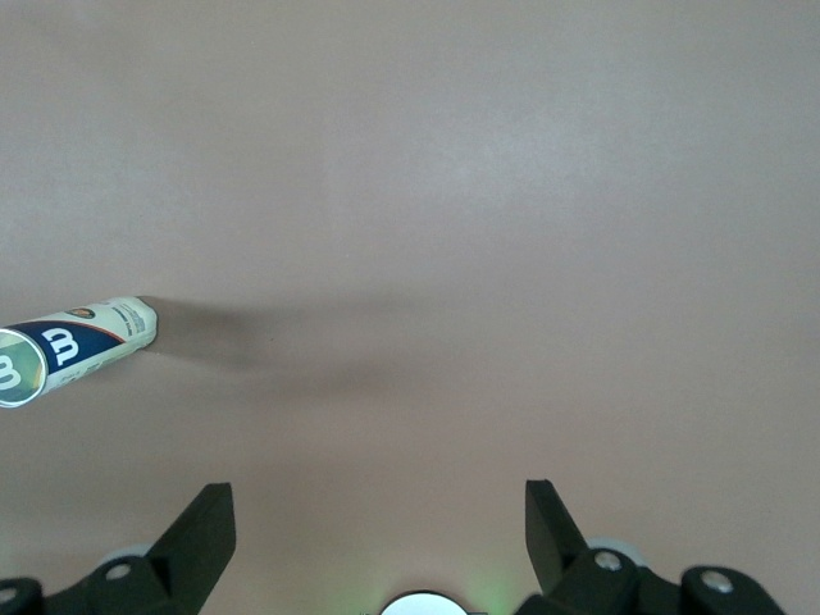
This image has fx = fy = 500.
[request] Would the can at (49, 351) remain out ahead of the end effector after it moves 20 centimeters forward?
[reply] yep
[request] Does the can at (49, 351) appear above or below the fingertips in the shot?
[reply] In the shot, the can at (49, 351) is above the fingertips.
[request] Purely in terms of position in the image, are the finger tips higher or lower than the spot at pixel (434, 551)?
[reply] The finger tips are higher in the image.
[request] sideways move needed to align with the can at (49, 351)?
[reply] It's 13.0 inches to the left.
